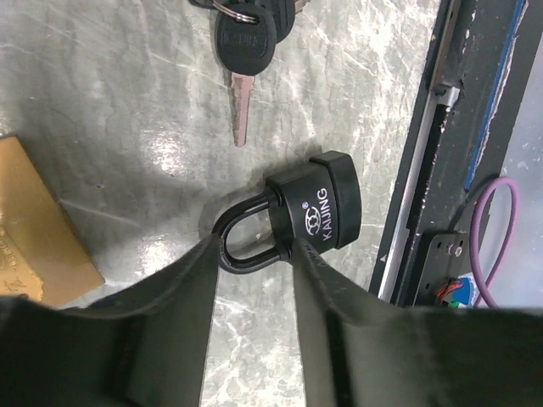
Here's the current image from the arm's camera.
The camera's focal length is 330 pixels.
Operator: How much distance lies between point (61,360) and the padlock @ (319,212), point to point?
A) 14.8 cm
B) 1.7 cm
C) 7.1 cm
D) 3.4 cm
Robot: A
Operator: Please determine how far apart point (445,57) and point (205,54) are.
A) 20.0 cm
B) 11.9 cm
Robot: A
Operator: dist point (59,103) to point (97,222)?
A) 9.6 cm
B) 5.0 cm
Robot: B
